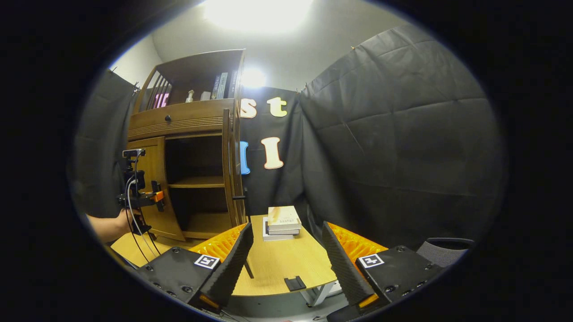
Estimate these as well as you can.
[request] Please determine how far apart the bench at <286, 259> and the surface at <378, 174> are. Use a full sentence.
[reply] The 3D distance between the bench at <286, 259> and the surface at <378, 174> comes to 594 mm.
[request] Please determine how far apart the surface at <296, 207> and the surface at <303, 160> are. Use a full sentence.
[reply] The 3D distance between the surface at <296, 207> and the surface at <303, 160> comes to 511 mm.
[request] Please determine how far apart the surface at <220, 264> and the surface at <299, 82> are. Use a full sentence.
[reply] The 3D distance between the surface at <220, 264> and the surface at <299, 82> comes to 1843 mm.
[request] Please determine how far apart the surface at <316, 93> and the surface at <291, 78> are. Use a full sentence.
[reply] The 3D distance between the surface at <316, 93> and the surface at <291, 78> comes to 620 mm.
